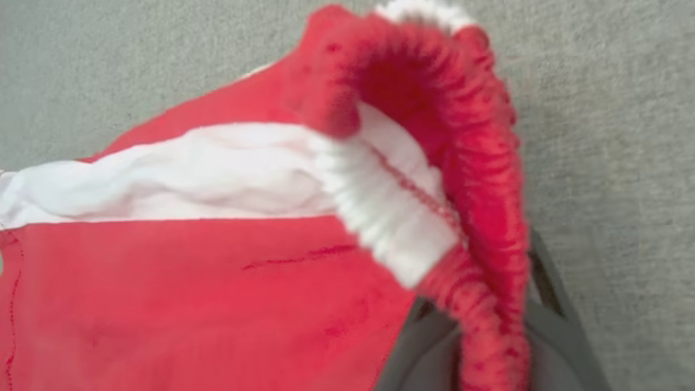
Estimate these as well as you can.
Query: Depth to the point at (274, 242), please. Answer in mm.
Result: 162 millimeters
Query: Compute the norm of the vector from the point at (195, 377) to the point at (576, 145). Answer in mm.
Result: 130 millimeters
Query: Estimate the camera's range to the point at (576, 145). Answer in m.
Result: 0.122 meters
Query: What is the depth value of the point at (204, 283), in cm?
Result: 18.0 centimeters
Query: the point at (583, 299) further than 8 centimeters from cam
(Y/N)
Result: Y
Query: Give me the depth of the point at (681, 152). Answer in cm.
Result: 10.6 centimeters
